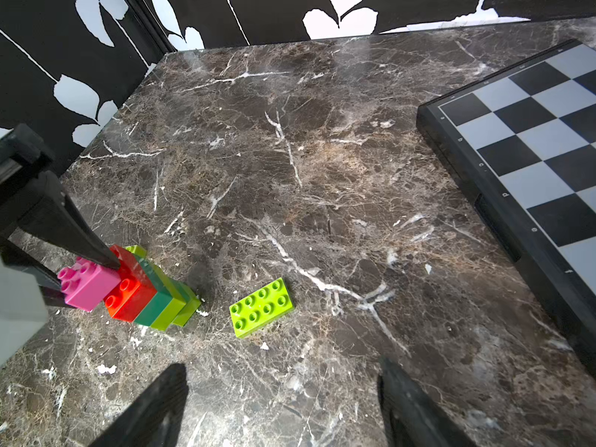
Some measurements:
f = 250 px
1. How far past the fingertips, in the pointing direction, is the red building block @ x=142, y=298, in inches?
3.9
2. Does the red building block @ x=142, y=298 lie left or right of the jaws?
left
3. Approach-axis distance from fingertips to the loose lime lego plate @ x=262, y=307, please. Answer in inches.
5.1
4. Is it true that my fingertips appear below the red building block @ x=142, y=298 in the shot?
yes
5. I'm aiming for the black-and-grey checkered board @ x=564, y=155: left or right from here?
right
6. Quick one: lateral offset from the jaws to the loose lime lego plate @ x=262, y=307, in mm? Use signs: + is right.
-19
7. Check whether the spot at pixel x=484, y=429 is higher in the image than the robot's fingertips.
no
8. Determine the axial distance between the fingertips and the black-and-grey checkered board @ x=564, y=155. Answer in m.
0.139
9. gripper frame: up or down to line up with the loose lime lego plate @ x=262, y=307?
down
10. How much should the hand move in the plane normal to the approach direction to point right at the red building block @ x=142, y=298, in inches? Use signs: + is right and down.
[-4.6, 2.1]
